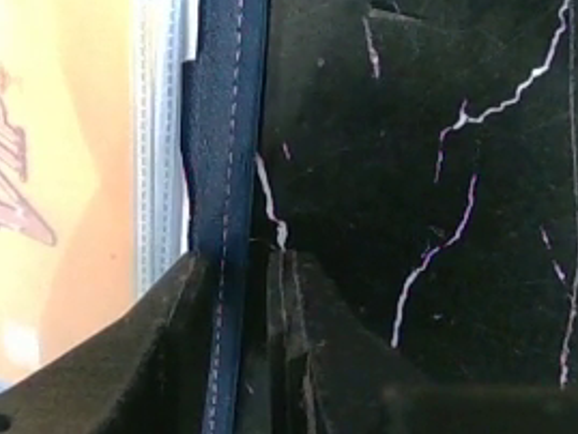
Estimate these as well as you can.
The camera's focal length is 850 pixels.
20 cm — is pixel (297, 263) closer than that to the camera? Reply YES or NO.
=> YES
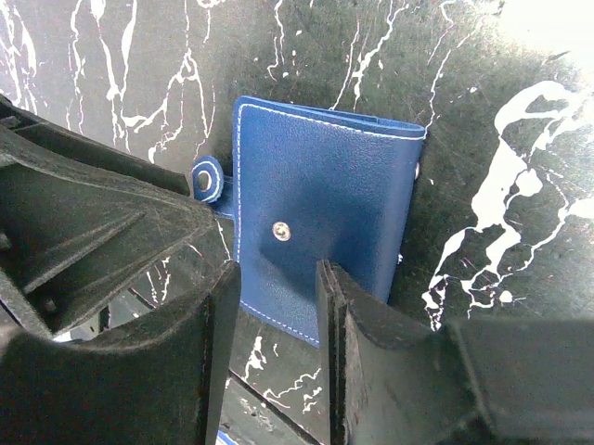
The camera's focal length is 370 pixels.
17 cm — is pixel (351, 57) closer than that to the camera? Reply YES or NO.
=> YES
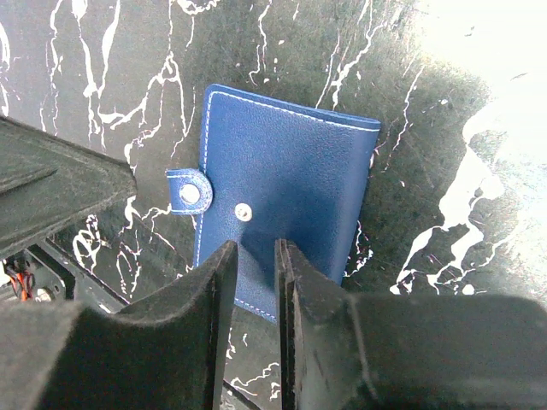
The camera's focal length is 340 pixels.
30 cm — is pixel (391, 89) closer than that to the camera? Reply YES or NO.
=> YES
